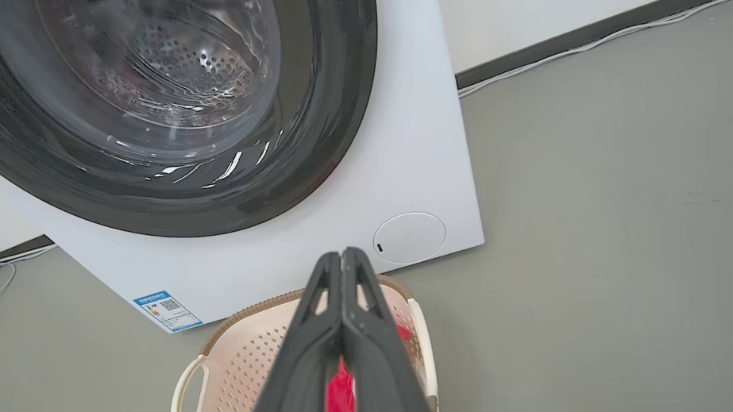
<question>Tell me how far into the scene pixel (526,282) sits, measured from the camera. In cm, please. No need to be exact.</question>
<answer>Pixel (526,282) sits about 57 cm away.</answer>
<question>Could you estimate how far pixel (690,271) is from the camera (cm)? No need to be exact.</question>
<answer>Its depth is about 50 cm.</answer>
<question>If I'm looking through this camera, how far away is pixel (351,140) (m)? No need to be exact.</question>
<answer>It's 0.48 m away.</answer>
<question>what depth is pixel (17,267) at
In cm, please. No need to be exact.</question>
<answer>Depth: 125 cm.</answer>
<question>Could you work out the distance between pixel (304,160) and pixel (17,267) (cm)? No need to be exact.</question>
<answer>It comes to 141 cm.</answer>
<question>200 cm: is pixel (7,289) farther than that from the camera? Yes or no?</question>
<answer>no</answer>
